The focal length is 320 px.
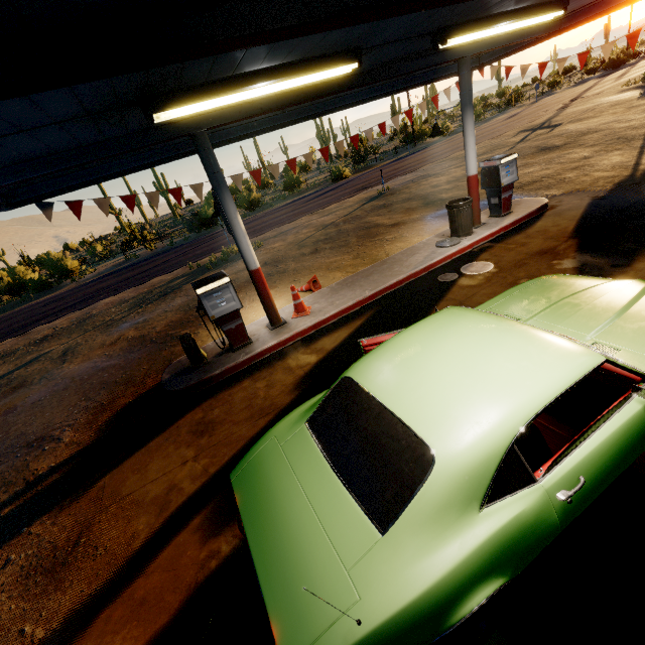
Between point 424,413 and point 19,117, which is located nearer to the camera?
point 424,413

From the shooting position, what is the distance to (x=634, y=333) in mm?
2969

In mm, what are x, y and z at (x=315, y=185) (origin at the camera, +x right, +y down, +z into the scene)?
(-600, -12518, 29562)

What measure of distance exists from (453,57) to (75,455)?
35.8 feet

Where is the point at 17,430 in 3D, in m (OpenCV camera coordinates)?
(-6.51, 2.31, 6.89)

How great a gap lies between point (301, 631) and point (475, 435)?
1524 millimetres

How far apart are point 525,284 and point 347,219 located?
11108mm

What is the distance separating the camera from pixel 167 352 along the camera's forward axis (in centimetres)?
818

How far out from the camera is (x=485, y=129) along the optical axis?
27.3 m

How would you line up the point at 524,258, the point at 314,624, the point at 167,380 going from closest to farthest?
the point at 314,624, the point at 167,380, the point at 524,258

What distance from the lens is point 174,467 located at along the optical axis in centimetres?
461

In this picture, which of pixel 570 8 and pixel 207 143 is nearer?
pixel 207 143

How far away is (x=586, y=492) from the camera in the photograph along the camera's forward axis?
219 centimetres

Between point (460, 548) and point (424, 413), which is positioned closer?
point (460, 548)

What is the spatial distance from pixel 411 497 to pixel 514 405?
2.97 feet

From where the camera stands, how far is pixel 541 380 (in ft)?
7.34

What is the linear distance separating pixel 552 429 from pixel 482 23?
6.25 meters

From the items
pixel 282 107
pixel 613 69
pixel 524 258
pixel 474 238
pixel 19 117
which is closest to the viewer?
pixel 19 117

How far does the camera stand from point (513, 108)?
3700 centimetres

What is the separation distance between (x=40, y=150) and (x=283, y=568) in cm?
573

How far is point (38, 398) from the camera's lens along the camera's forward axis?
8.00 meters

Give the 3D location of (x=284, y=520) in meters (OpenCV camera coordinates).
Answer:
(-0.28, 1.47, 2.39)

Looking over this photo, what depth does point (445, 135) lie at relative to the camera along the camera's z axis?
32219 millimetres
